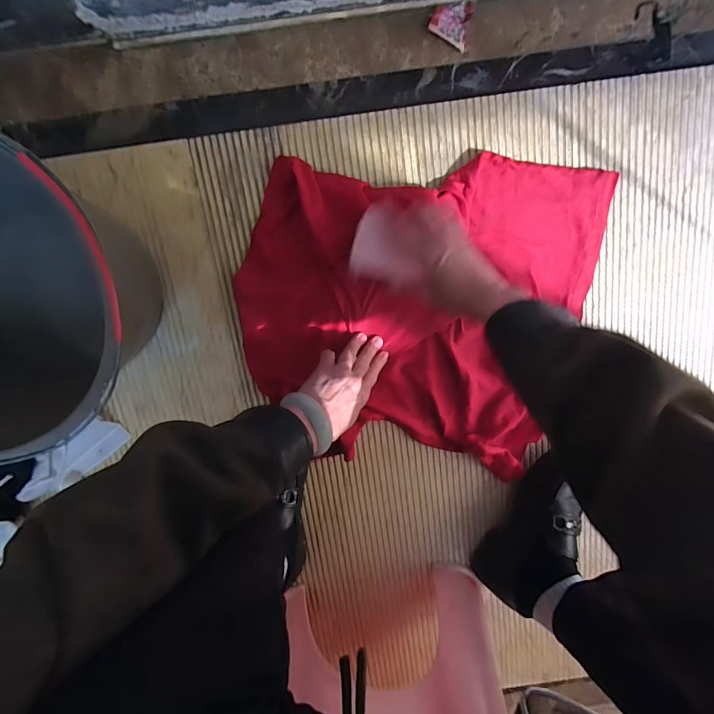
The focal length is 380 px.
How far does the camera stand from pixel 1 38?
397 millimetres

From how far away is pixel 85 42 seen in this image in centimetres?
42.2

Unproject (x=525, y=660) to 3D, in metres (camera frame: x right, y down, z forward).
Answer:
(0.271, 0.488, 0.610)

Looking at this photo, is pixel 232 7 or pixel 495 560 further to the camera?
pixel 495 560

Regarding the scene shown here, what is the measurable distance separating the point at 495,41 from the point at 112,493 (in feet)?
1.924

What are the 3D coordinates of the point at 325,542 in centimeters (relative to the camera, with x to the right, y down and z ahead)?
(-4.4, 26.5, 54.1)

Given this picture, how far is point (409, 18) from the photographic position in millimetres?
433

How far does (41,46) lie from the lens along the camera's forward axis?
1.391 feet

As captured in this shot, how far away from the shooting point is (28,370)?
454 mm

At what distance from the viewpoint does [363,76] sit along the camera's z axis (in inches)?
17.38

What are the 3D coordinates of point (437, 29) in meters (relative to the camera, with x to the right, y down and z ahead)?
(0.091, -0.370, 0.430)

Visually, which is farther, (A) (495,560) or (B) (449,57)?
(A) (495,560)

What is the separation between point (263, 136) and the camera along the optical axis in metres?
0.431

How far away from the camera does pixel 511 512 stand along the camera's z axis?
524mm

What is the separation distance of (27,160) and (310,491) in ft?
1.449

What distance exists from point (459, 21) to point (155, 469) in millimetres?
550

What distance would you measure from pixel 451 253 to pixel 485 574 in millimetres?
453

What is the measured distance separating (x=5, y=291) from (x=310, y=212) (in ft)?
1.189

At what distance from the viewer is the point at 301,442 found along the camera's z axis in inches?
13.45

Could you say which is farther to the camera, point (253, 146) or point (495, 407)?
point (495, 407)

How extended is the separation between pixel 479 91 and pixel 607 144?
0.163 meters
